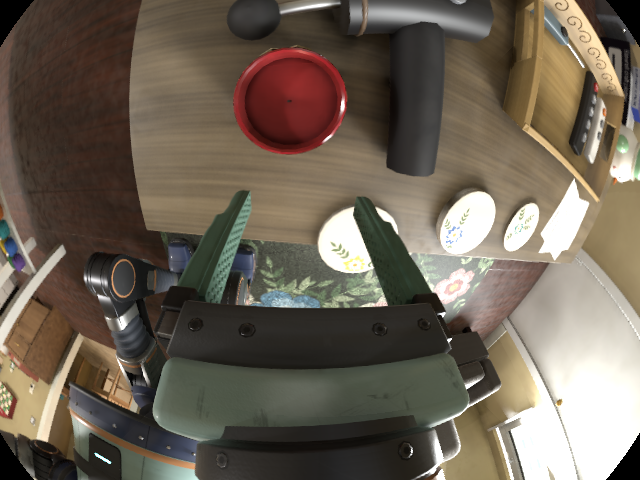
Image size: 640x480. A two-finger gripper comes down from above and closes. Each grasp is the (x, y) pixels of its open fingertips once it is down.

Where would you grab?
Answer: [[238, 73], [353, 111]]

